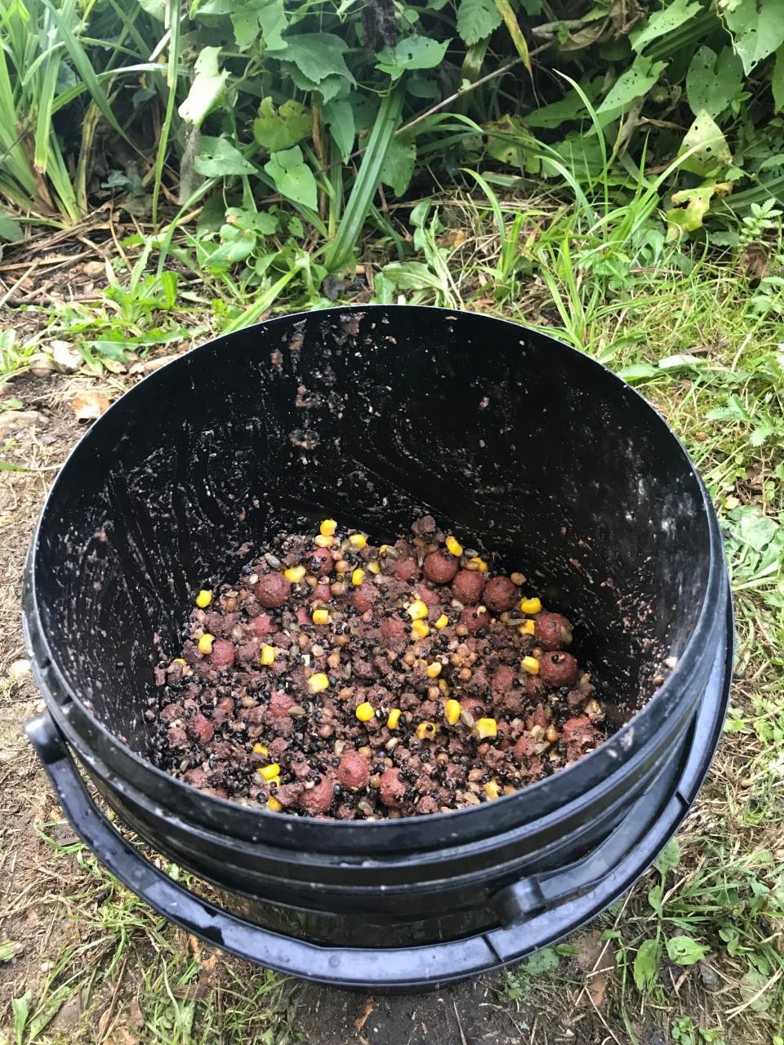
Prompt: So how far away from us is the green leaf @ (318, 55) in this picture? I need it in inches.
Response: 23 in

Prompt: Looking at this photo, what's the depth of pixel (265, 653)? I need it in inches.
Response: 20 in

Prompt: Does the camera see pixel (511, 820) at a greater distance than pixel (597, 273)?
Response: no

